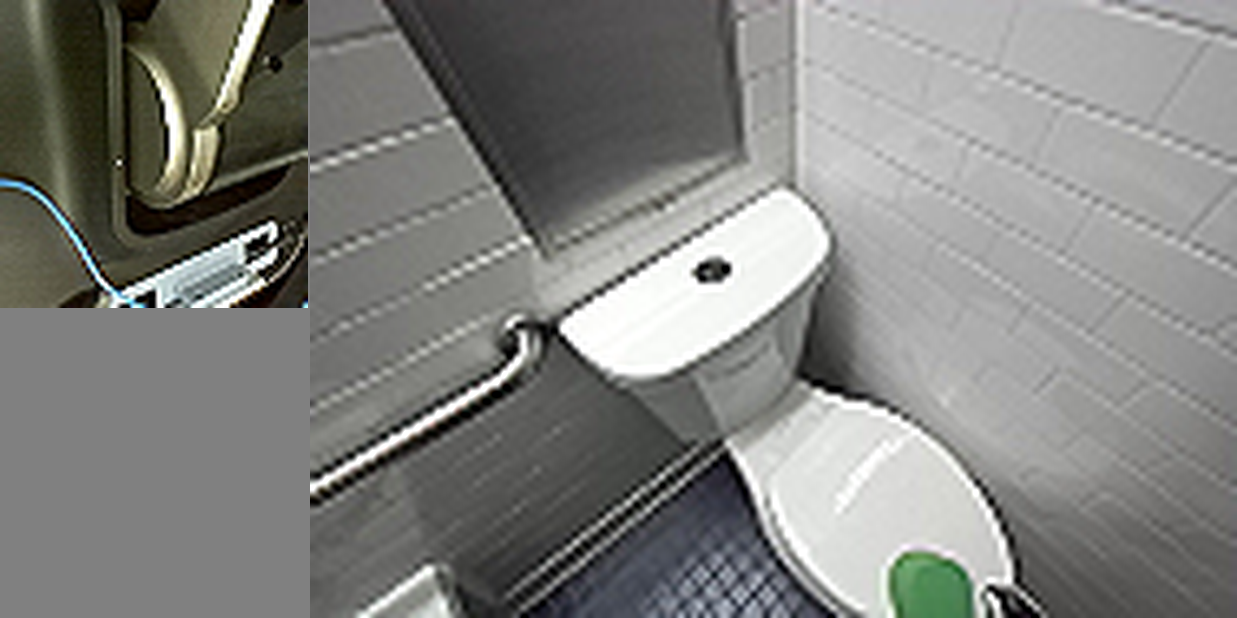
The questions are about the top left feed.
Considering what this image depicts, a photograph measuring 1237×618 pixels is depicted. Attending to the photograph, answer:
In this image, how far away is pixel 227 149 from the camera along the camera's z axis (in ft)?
0.810

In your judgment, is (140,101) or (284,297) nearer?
(140,101)

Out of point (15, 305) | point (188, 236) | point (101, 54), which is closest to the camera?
point (101, 54)

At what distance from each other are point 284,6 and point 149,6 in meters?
0.166

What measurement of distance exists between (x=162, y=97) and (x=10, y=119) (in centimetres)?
10.2

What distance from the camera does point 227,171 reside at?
0.259 m

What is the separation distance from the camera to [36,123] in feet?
0.866

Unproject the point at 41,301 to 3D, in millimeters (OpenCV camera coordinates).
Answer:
(-86, 113, 297)

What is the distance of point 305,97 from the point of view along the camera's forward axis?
26.5 cm

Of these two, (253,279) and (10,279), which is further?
(253,279)

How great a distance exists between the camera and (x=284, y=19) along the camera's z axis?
0.615 feet

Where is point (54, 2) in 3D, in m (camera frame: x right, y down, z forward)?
(-0.064, -0.097, 0.247)

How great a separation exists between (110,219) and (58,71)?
0.369 feet

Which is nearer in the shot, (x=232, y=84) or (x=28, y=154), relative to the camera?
(x=232, y=84)

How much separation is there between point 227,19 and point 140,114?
85 millimetres

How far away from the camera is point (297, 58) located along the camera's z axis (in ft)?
0.641

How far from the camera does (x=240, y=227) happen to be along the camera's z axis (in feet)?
1.363

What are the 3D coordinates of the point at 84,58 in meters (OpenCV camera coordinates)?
(-0.044, -0.061, 0.249)

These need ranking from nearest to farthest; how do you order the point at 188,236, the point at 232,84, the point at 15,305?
the point at 232,84 < the point at 15,305 < the point at 188,236

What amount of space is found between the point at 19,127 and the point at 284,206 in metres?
0.320

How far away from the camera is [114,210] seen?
0.283m

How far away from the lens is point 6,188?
0.261 meters

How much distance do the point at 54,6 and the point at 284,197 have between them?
327mm
